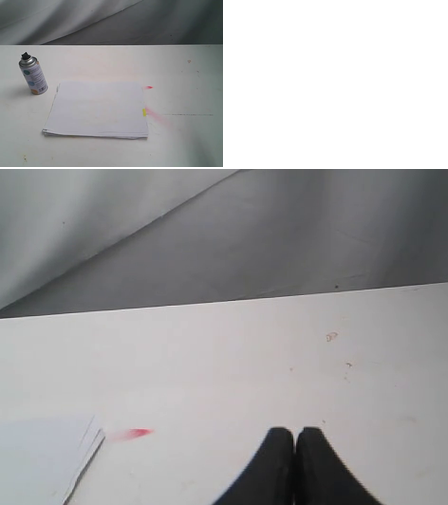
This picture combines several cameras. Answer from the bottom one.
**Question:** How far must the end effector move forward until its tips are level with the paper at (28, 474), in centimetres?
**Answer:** 24.1

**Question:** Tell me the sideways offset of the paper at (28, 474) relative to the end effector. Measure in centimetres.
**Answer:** left by 21.9

